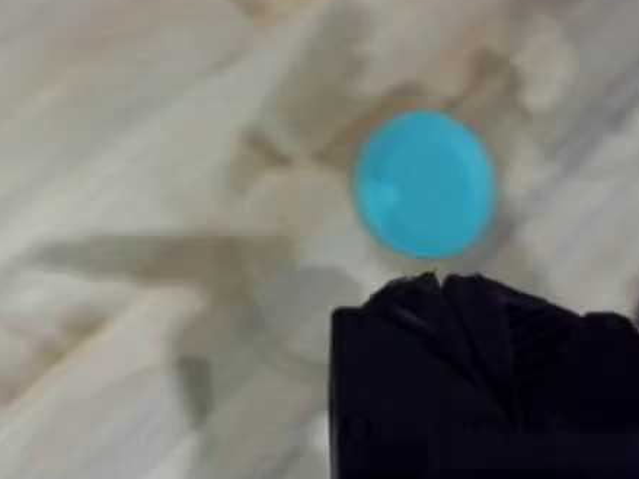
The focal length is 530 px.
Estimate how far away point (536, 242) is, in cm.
44.1
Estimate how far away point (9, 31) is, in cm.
34.7
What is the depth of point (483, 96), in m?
0.44
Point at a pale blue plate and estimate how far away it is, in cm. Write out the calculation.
Location: (425, 171)
Endpoints: (424, 111), (424, 256)
Apparent span = 256 - 111 = 145 px
Actual span ~ 11.4 cm
Depth = focal length * actual span / apparent span = 530 * 11.4 / 145 = 41.7 cm
